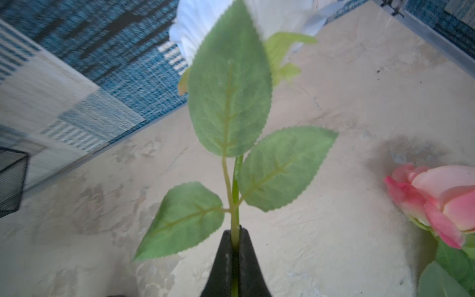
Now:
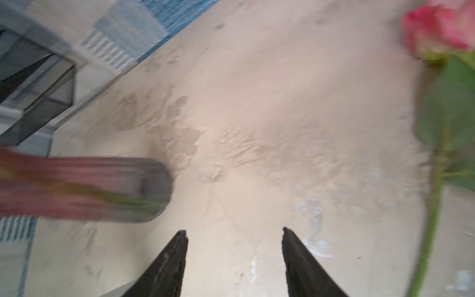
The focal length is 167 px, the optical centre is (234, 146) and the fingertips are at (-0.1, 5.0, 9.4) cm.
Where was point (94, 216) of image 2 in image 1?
out of view
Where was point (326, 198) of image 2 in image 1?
out of view
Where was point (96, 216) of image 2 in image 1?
out of view
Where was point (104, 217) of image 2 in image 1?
out of view
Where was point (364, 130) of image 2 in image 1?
[363, 292]
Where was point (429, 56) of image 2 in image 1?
[414, 221]
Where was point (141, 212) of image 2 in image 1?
out of view
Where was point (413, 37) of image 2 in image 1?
[396, 198]
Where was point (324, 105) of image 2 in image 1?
[318, 249]
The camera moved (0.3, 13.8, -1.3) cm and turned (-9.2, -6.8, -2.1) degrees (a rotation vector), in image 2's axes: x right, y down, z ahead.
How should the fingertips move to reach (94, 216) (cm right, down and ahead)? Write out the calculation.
In image 1: out of view, so can't triangulate
Estimated depth ≈ 21.2 cm
Right of the camera ≈ -17.9 cm
Down from the camera ≈ 8.3 cm
Offset = (right, down, depth) - fingertips = (-17.9, 8.3, 21.2) - (-0.1, 5.0, 9.4) = (-17.8, 3.3, 11.8) cm
Between the fingers? no
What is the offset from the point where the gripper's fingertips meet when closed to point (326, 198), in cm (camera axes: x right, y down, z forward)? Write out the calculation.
In image 1: out of view, so can't triangulate
Estimated depth ≈ 19.4 cm
Right of the camera ≈ 10.6 cm
Down from the camera ≈ 5.7 cm
Offset = (right, down, depth) - fingertips = (10.6, 5.7, 19.4) - (-0.1, 5.0, 9.4) = (10.7, 0.7, 10.0) cm
Between the fingers? no
